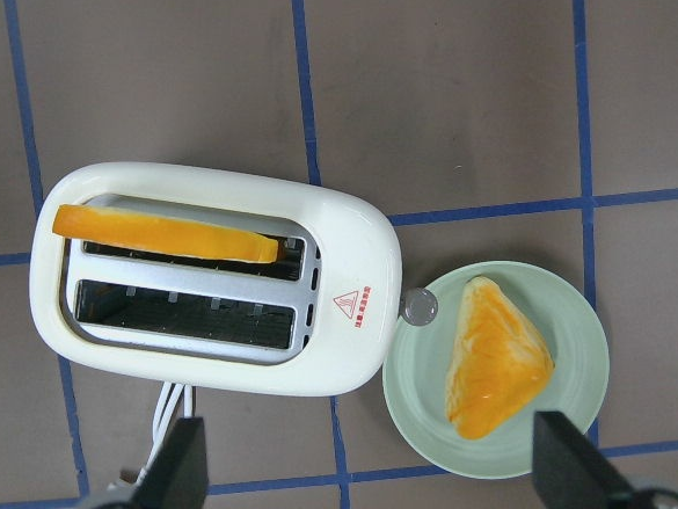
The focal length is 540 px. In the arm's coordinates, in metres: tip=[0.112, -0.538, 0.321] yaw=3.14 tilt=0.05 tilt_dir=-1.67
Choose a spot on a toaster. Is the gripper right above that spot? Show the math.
Toaster: pixel (347, 248)
Where the gripper would land: (345, 312)
Offset right in the image ≈ 0.002 m
Offset up in the image ≈ 0.037 m
Image right, in the arm's axes = (cos(yaw), sin(yaw)) = (cos(3.14), sin(3.14)) = (-1.000, 0.002)
Image up, in the arm's axes = (-sin(yaw), cos(yaw)) = (-0.002, -1.000)
Move = offset right · image right + offset up · image up = 0.002 · (-1.000, 0.002) + 0.037 · (-0.002, -1.000) = (-0.002, -0.037) m
Goal = tip + move = (0.112, -0.538) + (-0.002, -0.037) = (0.110, -0.575) m
Length of the move = √((-0.002)² + (-0.037)²) = 0.037 m
Lined up (within 0.02 m)? 0.037 ≥ 0.02, so no
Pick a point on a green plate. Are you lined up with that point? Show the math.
Green plate: pixel (417, 404)
Where the gripper would land: (345, 312)
Offset right in the image ≈ 0.069 m
Offset up in the image ≈ -0.123 m
Image right, in the arm's axes = (cos(yaw), sin(yaw)) = (cos(3.14), sin(3.14)) = (-1.000, 0.002)
Image up, in the arm's axes = (-sin(yaw), cos(yaw)) = (-0.002, -1.000)
Move = offset right · image right + offset up · image up = 0.069 · (-1.000, 0.002) + (-0.123) · (-0.002, -1.000) = (-0.069, 0.123) m
Goal = tip + move = (0.112, -0.538) + (-0.069, 0.123) = (0.043, -0.415) m
Length of the move = √((-0.069)² + 0.123²) = 0.141 m
Lined up (within 0.02 m)? 0.141 ≥ 0.02, so no
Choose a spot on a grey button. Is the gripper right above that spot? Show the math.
Grey button: pixel (420, 307)
Where the gripper would land: (345, 312)
Offset right in the image ≈ 0.048 m
Offset up in the image ≈ -0.003 m
Image right, in the arm's axes = (cos(yaw), sin(yaw)) = (cos(3.14), sin(3.14)) = (-1.000, 0.002)
Image up, in the arm's axes = (-sin(yaw), cos(yaw)) = (-0.002, -1.000)
Move = offset right · image right + offset up · image up = 0.048 · (-1.000, 0.002) + (-0.003) · (-0.002, -1.000) = (-0.048, 0.003) m
Goal = tip + move = (0.112, -0.538) + (-0.048, 0.003) = (0.064, -0.535) m
Length of the move = √((-0.048)² + 0.003²) = 0.048 m
Lined up (within 0.02 m)? 0.048 ≥ 0.02, so no
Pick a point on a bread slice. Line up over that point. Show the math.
Bread slice: pixel (167, 234)
Where the gripper would land: (345, 312)
Offset right in the image ≈ -0.080 m
Offset up in the image ≈ 0.053 m
Image right, in the arm's axes = (cos(yaw), sin(yaw)) = (cos(3.14), sin(3.14)) = (-1.000, 0.002)
Image up, in the arm's axes = (-sin(yaw), cos(yaw)) = (-0.002, -1.000)
Move = offset right · image right + offset up · image up = -0.080 · (-1.000, 0.002) + 0.053 · (-0.002, -1.000) = (0.080, -0.053) m
Goal = tip + move = (0.112, -0.538) + (0.080, -0.053) = (0.192, -0.591) m
Length of the move = √(0.080² + (-0.053)²) = 0.096 m
Lined up before moving (within 0.02 m)? 0.096 ≥ 0.02, so no
